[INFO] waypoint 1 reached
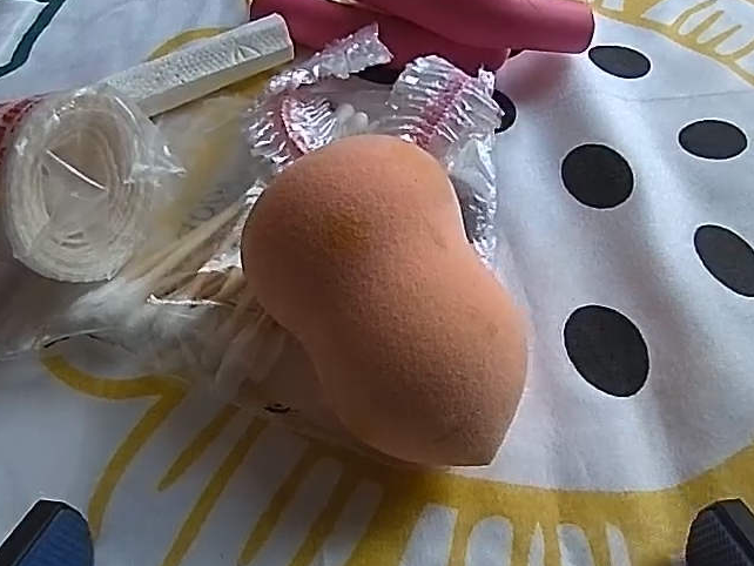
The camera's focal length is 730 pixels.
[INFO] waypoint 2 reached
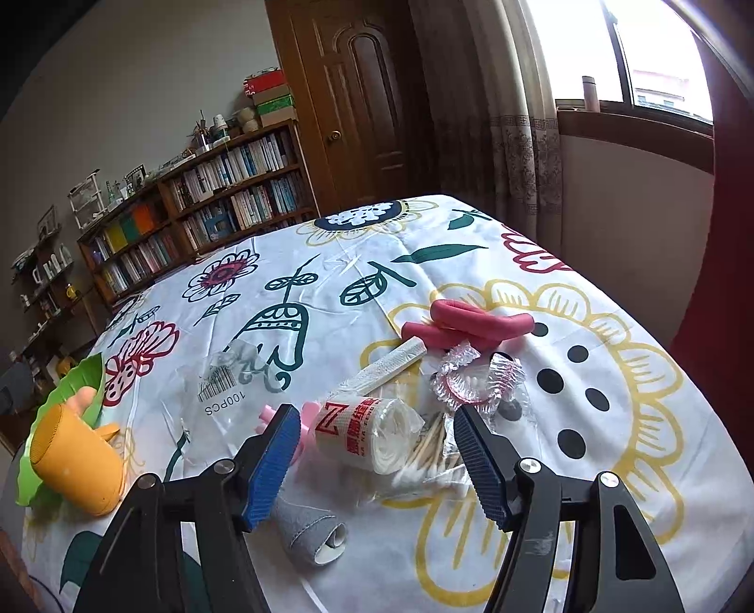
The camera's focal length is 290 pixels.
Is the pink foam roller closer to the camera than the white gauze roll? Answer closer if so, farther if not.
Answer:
Farther.
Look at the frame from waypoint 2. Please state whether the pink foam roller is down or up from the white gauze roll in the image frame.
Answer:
Up.
